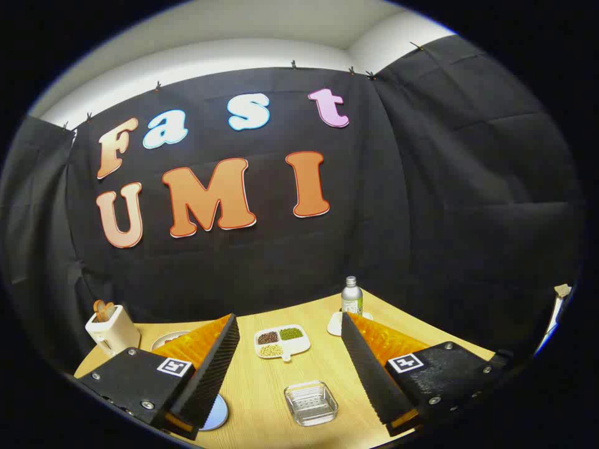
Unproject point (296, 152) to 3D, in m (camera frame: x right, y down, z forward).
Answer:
(-0.012, -0.356, 0.831)

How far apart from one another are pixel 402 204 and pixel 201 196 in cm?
91.8

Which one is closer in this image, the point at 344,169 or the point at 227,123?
the point at 227,123

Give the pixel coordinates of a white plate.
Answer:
(169, 340)

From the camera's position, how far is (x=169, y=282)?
27.68 inches

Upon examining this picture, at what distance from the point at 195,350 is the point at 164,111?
1085mm

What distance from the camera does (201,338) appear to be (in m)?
0.093

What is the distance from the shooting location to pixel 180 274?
28.14 inches

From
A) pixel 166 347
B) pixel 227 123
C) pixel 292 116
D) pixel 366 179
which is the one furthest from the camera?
pixel 366 179

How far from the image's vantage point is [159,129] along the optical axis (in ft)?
2.183

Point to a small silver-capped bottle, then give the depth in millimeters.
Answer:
(352, 296), 492 millimeters

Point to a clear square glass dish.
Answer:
(311,403)

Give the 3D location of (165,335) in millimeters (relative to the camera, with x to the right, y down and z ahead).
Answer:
(-449, 429, 478)

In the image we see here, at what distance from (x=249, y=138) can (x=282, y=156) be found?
17.0 centimetres

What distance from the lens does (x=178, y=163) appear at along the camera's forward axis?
2.304 feet

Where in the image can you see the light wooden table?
(253, 393)

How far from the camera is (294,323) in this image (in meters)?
0.609

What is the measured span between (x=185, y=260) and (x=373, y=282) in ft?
2.885

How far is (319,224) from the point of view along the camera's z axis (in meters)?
0.860

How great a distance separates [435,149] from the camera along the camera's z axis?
2.404 ft
